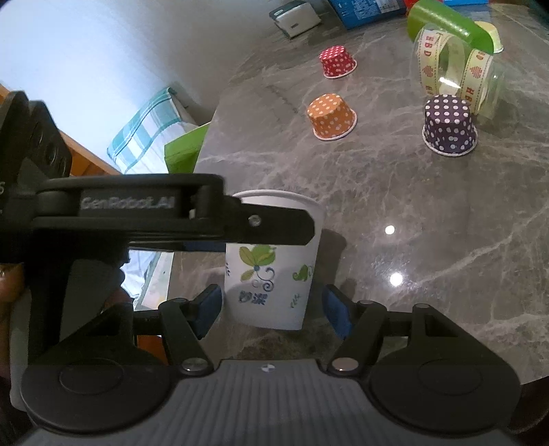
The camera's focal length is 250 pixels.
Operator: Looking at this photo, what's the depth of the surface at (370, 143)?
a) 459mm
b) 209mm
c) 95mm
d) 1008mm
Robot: b) 209mm
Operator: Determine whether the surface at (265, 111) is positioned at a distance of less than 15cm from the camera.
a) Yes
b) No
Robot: b) No
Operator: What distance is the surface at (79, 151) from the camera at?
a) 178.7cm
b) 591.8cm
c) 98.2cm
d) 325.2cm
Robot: c) 98.2cm
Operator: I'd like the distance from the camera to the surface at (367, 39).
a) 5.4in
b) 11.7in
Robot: b) 11.7in
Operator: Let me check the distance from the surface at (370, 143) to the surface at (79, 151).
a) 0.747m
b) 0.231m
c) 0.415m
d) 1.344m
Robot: d) 1.344m
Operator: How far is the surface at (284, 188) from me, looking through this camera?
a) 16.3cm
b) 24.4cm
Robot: b) 24.4cm
